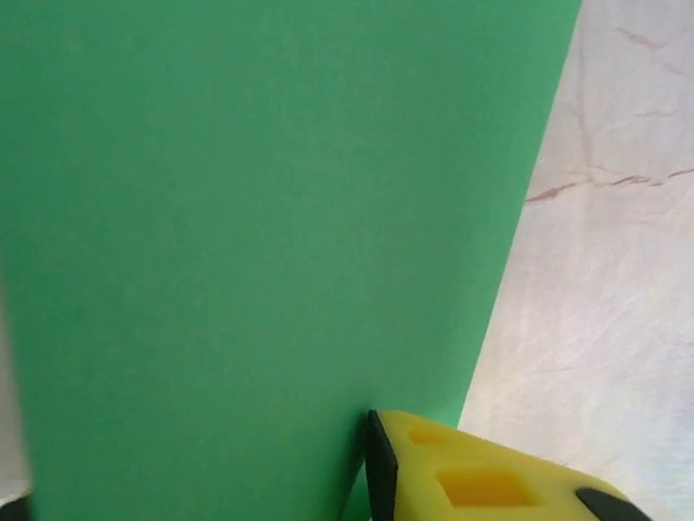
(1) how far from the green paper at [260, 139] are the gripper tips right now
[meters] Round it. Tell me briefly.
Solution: 0.05 m, roughly.
